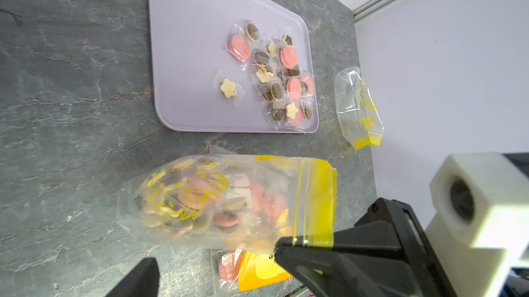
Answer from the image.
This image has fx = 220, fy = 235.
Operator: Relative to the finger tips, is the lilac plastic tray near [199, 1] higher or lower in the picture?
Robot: higher
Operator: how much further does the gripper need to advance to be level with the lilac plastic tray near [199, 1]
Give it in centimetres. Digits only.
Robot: 37.4
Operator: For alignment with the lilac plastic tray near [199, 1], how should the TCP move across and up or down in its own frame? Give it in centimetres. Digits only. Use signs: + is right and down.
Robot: (-6.9, -12.0)
